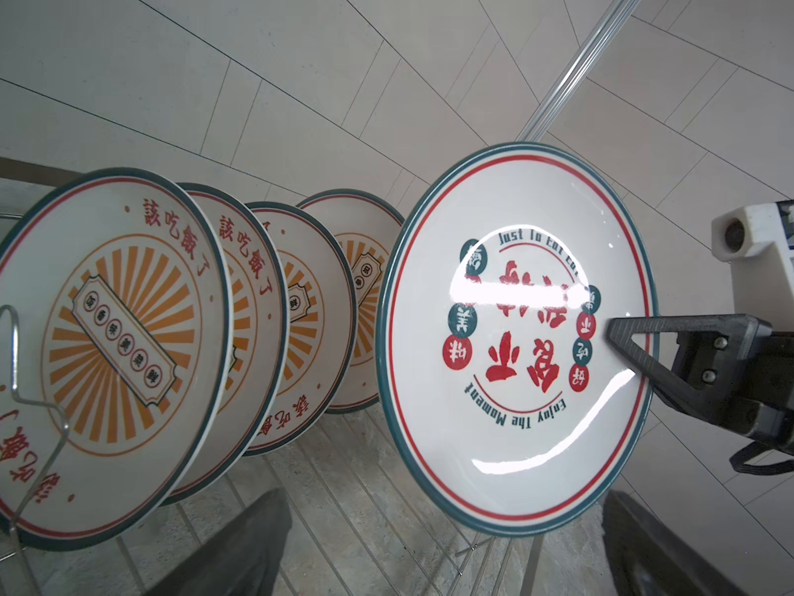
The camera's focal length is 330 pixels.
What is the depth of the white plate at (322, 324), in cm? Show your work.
Actual size ≈ 15.5 cm
Edge pixels: (300, 434), (301, 211)
Size in the image = √((301 - 300)² + (434 - 211)²) = 223 px
Distance from the camera = focal length · actual size / size in the image = 330 · 15.5 / 223 = 22.9 cm
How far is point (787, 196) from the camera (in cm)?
56.1
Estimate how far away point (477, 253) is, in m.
0.177
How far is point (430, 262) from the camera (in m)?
0.157
